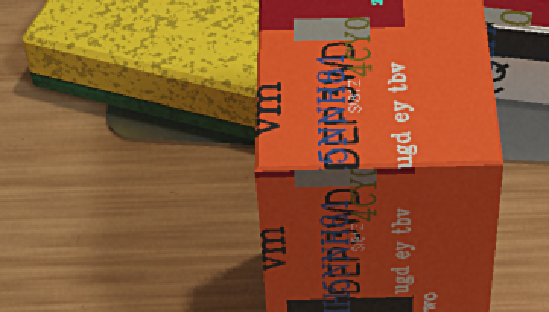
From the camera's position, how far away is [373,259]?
0.381 m

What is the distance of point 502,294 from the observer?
481mm

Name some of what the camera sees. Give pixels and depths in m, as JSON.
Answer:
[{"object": "box", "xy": [376, 194], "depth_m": 0.362}, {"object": "sponge", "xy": [152, 34], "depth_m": 0.528}]

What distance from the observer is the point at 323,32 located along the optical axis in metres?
0.385

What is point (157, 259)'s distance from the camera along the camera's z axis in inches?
19.56

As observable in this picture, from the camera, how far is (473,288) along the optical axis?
0.390 m

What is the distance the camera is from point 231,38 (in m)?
0.525

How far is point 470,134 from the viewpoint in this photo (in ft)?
1.180

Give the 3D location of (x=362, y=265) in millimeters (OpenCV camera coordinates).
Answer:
(22, 28, 383)

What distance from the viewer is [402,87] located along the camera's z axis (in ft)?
1.217
